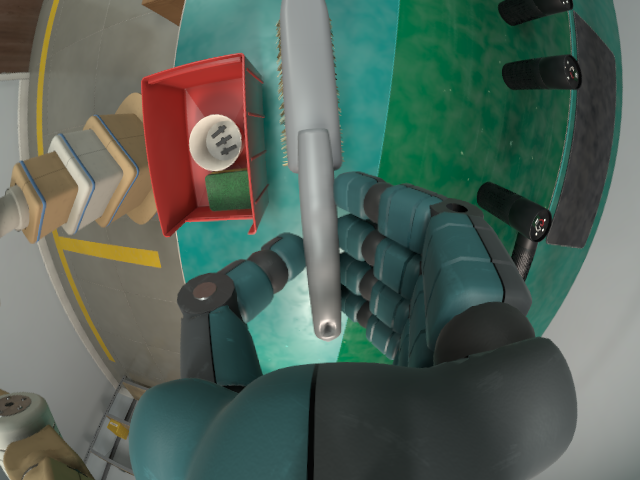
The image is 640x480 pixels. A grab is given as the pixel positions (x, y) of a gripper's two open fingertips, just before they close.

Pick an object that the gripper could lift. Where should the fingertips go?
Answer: [[548, 49], [559, 95]]

